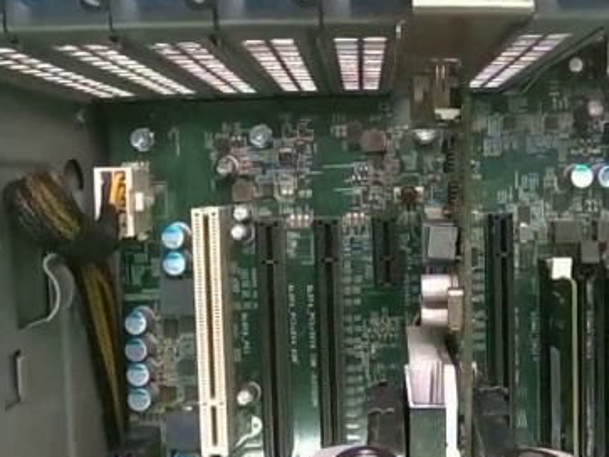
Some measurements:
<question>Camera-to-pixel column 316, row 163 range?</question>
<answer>That's 238 mm.</answer>
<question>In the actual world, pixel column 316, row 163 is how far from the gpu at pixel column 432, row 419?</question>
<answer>Estimated: 121 mm.</answer>
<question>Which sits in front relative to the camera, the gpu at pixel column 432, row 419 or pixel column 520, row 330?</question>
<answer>The gpu at pixel column 432, row 419, by the look of it.</answer>
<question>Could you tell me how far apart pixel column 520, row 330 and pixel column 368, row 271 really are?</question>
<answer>Best guess: 60 mm.</answer>
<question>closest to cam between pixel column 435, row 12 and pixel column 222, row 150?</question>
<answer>Pixel column 435, row 12 sits closer.</answer>
